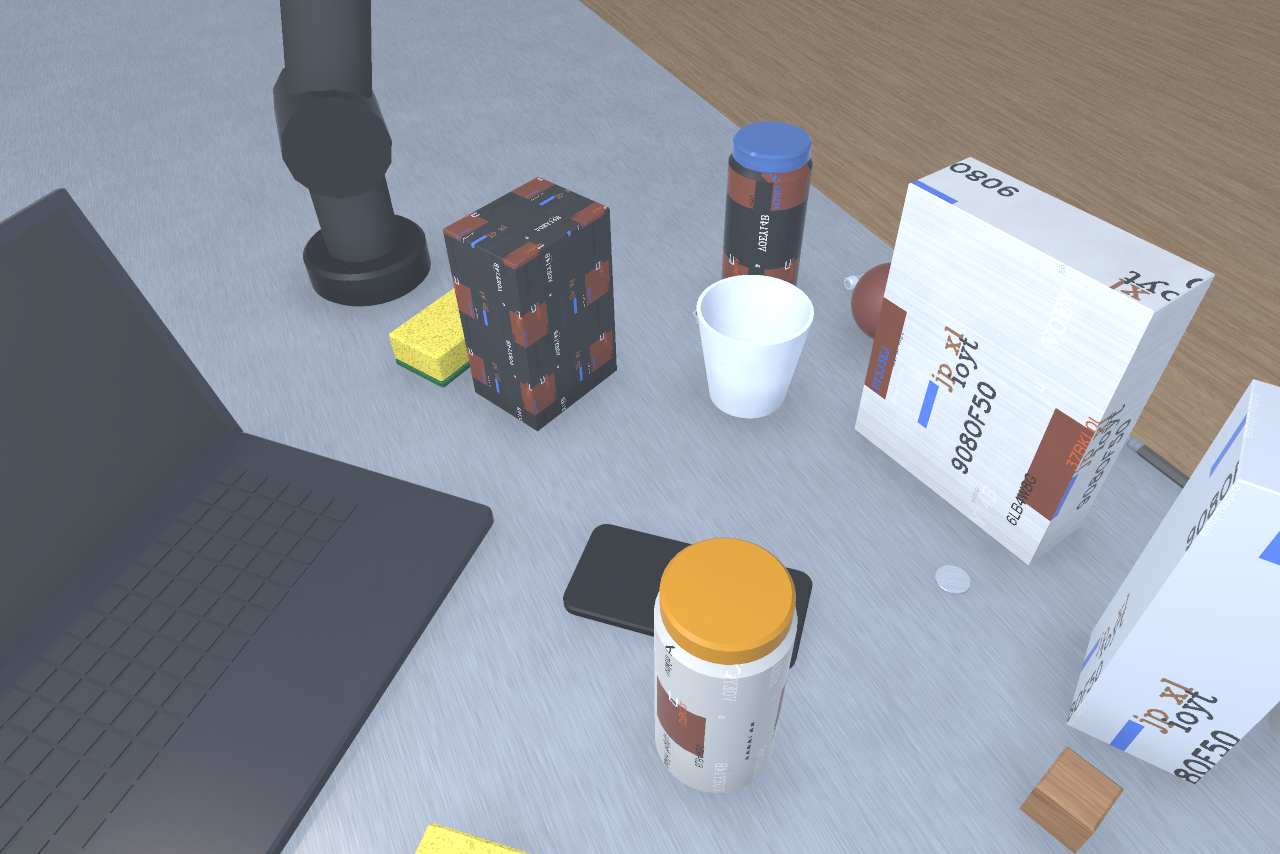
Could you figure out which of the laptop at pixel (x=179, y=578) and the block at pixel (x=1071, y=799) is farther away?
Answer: the laptop
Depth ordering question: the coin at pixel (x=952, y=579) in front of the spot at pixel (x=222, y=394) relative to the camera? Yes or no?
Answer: yes
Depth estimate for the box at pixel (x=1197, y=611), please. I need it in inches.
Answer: ~15.7 inches
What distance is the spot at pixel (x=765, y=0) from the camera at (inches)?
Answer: ~122.7 inches
